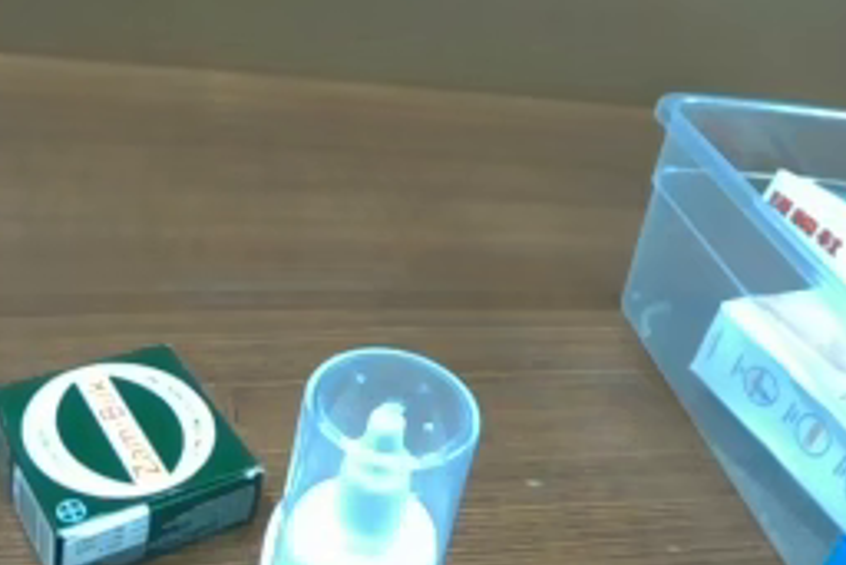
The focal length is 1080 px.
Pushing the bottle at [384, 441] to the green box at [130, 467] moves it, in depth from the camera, farther
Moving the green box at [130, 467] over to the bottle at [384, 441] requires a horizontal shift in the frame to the right.
